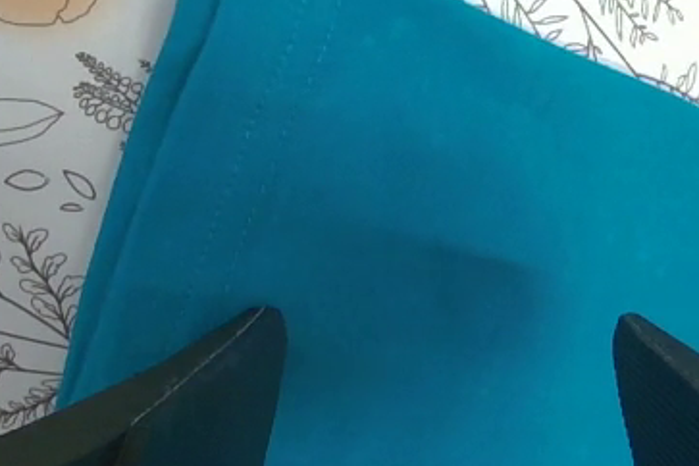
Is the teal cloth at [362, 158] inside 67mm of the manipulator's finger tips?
yes
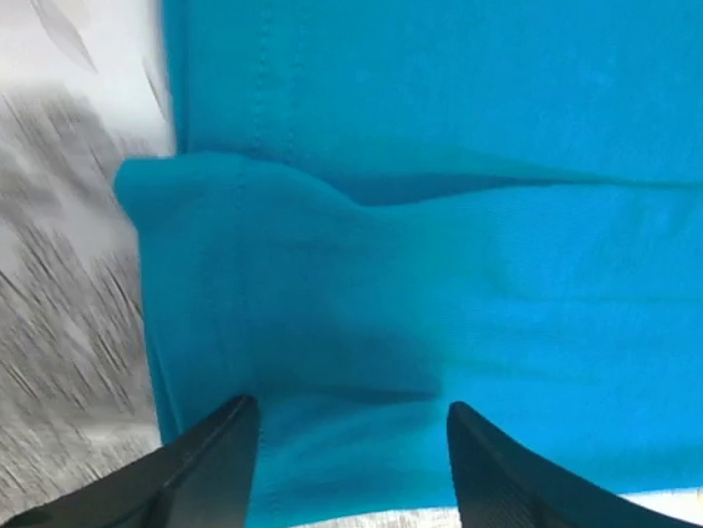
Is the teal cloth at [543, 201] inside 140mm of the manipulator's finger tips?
yes
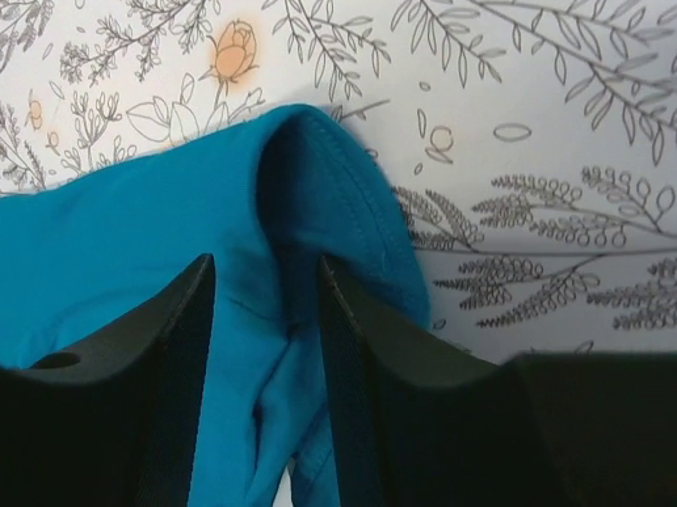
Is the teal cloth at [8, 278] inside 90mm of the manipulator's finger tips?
no
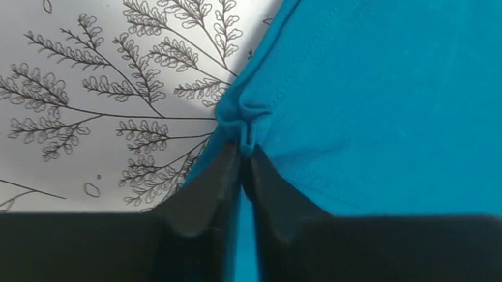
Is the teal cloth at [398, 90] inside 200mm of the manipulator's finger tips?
yes
